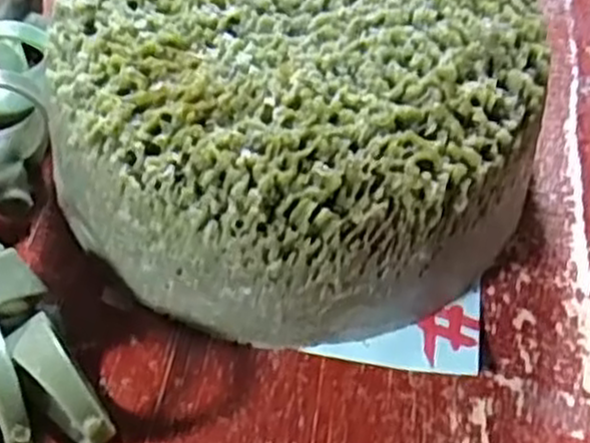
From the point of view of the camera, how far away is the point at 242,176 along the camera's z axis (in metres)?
0.136

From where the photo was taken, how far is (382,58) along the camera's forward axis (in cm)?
14.7

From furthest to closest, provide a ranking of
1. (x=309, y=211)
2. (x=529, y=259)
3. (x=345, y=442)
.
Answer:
1. (x=529, y=259)
2. (x=345, y=442)
3. (x=309, y=211)

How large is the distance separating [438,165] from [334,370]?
5.1cm

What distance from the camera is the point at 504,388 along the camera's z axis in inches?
6.39

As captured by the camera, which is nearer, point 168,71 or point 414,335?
point 168,71

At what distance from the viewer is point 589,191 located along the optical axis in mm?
186

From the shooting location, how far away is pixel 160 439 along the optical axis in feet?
0.508

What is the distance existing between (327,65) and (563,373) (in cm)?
8.2

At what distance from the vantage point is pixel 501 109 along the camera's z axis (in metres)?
0.146

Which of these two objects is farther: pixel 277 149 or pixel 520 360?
pixel 520 360

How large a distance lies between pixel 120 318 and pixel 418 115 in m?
0.076

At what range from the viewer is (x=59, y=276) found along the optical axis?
6.71 inches

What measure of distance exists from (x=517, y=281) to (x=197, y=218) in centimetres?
7.8

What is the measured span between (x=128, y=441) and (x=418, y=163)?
0.078 m

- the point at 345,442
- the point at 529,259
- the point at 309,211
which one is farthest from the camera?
the point at 529,259

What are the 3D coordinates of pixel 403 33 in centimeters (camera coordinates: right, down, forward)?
(2.1, -3.7, 14.9)

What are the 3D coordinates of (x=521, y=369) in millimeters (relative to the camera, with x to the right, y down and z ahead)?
(48, 31, 164)

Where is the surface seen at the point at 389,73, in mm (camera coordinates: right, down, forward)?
(18, -28, 145)

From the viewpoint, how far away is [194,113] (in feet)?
0.458

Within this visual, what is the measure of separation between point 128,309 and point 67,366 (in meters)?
0.032

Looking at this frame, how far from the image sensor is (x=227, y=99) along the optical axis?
141 millimetres
